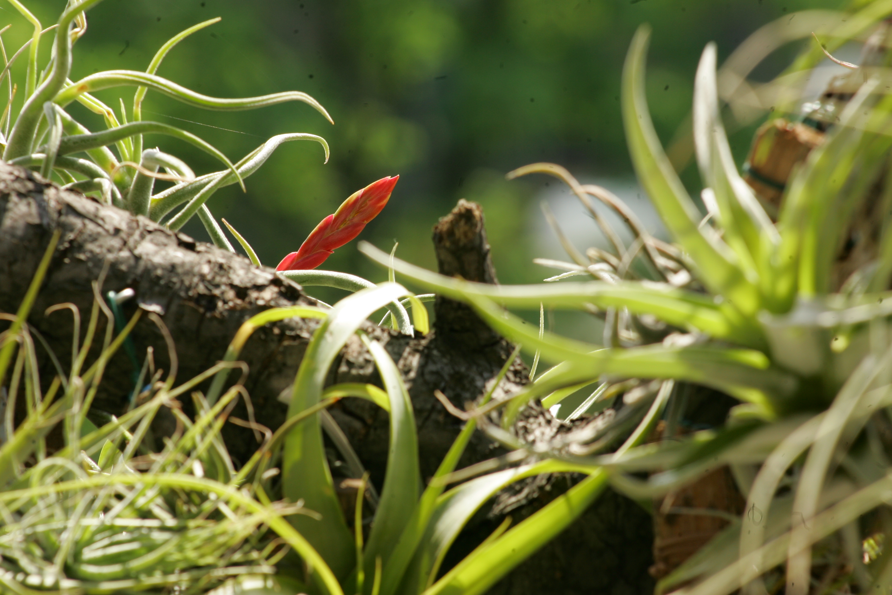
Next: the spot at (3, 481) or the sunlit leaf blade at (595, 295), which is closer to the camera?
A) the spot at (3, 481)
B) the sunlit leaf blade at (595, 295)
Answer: B
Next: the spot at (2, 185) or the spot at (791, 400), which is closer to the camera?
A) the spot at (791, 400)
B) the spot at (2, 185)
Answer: A
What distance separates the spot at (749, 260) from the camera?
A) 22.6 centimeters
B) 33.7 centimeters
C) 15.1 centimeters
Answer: A
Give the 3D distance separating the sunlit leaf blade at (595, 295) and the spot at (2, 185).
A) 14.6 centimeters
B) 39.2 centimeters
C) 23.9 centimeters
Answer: C
